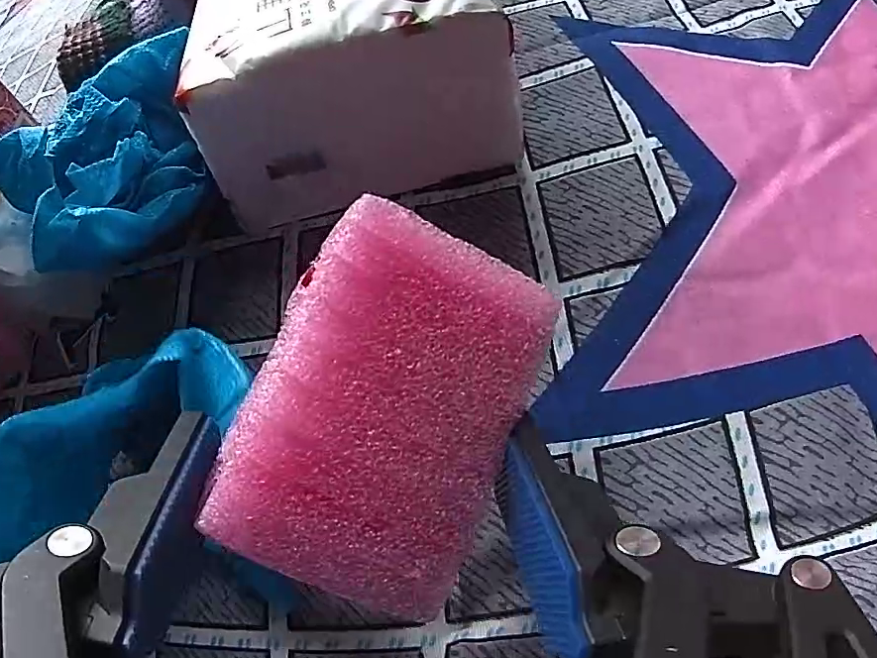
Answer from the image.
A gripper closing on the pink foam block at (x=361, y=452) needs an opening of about 45 mm.
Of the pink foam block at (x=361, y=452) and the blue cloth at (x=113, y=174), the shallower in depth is the pink foam block.
